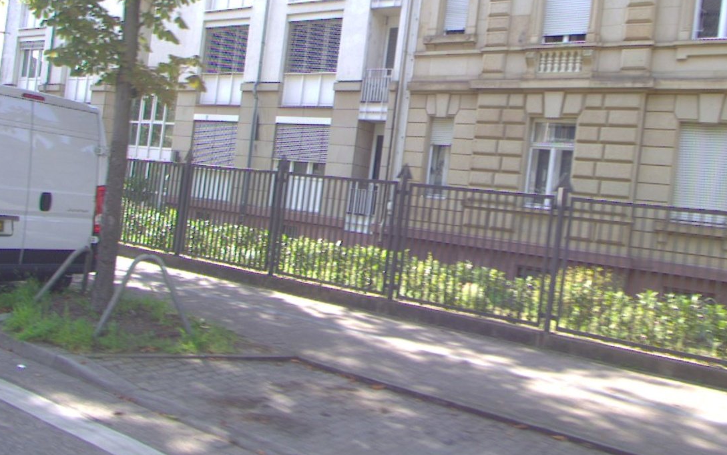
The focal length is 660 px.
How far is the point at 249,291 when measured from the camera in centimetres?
1083

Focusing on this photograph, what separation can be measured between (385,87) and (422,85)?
140 cm

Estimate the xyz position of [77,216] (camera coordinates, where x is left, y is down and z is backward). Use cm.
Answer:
(359, -14, -871)

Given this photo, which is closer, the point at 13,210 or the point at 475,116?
the point at 13,210

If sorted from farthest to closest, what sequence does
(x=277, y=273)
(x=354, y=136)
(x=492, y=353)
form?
(x=354, y=136) → (x=277, y=273) → (x=492, y=353)

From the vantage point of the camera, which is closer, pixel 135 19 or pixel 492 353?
pixel 135 19

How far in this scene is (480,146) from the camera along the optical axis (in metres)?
15.6

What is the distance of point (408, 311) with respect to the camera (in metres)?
9.64

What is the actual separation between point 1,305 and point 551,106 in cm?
1129

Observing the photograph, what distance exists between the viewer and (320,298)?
10687mm

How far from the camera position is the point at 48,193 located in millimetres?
8418

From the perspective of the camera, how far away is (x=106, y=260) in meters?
7.35

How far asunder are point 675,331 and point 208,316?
6228 mm

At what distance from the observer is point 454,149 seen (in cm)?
1623

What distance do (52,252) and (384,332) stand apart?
420 cm

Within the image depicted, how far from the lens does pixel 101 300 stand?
7330 millimetres

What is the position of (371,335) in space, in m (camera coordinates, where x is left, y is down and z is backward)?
(-0.12, 1.29, -8.25)

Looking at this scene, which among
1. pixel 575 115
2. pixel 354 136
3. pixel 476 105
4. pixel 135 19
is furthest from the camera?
pixel 354 136

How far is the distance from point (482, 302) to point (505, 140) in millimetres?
6605

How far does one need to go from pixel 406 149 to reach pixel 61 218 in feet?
32.7

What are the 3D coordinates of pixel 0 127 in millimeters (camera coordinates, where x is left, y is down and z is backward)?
(4124, -1101, -7943)

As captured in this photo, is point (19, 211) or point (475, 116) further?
point (475, 116)

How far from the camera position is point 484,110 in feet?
51.2
